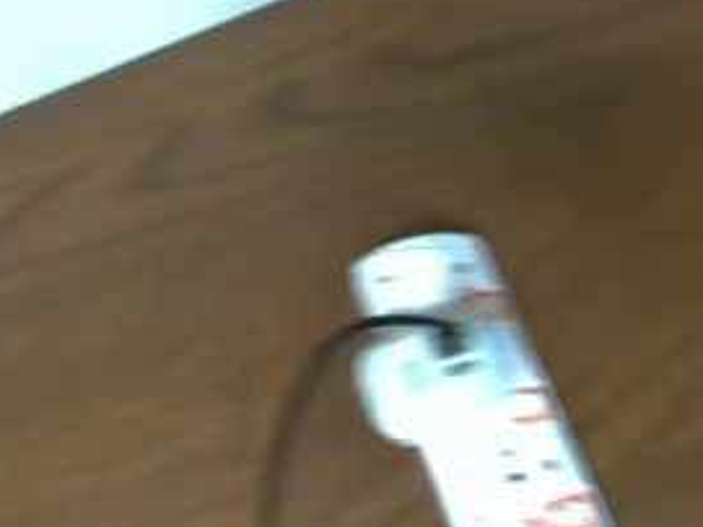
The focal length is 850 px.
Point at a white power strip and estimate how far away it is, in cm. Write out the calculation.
Pixel: (468, 403)
Endpoints: (446, 520), (583, 457)
Apparent size = sqrt((583 - 446)^2 + (520 - 457)^2) = 151 px
Physical size ≈ 7.2 cm
Depth = focal length * physical size / apparent size = 850 * 7.2 / 151 = 40.5 cm
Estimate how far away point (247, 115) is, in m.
0.529
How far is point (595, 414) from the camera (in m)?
0.419
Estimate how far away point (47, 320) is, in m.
0.510
